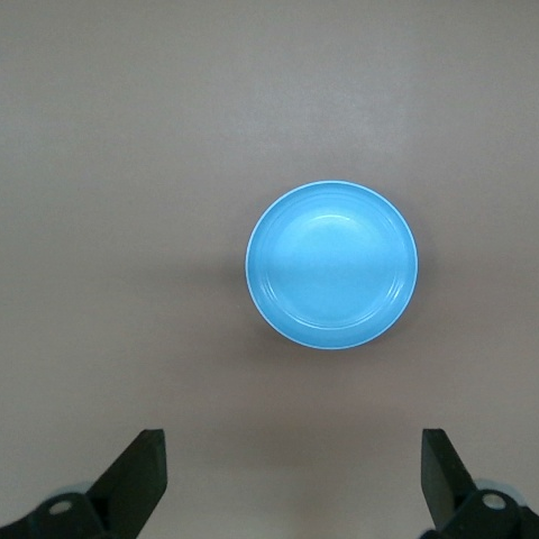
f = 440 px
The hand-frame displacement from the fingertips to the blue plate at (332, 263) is 2.2 cm to the right, 4.4 cm up and 36.1 cm forward.
